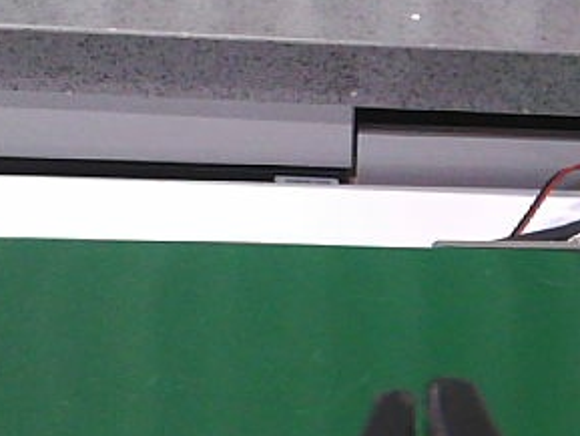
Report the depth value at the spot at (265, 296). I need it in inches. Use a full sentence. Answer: Measured from the camera, the spot at (265, 296) is 14.7 inches away.
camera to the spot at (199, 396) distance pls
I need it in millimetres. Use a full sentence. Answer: The range from the camera to the spot at (199, 396) is 327 millimetres.
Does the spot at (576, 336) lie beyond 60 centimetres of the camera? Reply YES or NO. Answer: NO
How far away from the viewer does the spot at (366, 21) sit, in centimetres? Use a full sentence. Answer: Measured from the camera, the spot at (366, 21) is 57.0 centimetres away.
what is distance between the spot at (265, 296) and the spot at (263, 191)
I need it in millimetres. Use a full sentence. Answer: The segment joining the spot at (265, 296) and the spot at (263, 191) has a length of 216 millimetres.
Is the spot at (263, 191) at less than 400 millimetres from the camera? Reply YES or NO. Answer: NO
